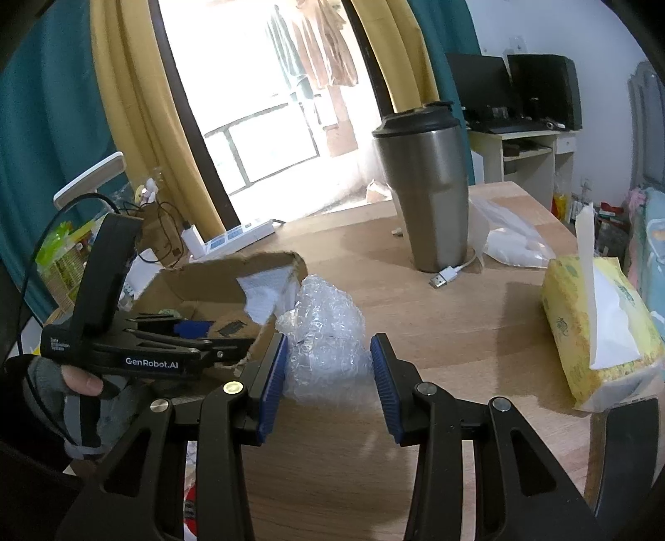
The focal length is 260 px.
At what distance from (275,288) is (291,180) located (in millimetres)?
2269

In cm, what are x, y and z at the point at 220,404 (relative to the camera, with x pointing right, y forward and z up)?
(-3.4, 6.8, -4.1)

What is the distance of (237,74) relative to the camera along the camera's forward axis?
151.0 cm

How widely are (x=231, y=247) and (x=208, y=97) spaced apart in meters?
1.990

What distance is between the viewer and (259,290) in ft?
0.914

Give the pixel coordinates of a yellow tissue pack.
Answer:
(594, 325)

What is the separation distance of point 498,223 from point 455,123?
10.1cm

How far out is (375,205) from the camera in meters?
0.456

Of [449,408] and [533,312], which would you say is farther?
[533,312]

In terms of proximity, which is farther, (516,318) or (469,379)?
(516,318)

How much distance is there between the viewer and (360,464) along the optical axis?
0.450 ft

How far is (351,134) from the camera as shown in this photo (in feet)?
7.346

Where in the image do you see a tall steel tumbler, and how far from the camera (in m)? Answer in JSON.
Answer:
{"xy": [432, 187], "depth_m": 0.205}

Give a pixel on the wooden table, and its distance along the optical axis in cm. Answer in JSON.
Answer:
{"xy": [457, 333], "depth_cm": 19.6}

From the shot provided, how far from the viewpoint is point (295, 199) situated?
242.6cm

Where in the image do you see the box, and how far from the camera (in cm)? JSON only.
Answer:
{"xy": [200, 275], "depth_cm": 32.0}

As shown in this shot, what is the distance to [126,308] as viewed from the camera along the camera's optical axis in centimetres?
43.0

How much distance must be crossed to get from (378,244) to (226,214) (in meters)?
0.657

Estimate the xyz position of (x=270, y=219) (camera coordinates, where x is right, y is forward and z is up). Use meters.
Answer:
(-0.117, 0.498, 0.105)

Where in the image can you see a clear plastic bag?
(511, 241)

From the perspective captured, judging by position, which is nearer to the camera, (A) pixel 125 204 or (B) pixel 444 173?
(B) pixel 444 173

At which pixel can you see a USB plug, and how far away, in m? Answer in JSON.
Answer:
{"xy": [445, 277], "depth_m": 0.244}

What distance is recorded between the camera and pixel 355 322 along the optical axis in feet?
0.418
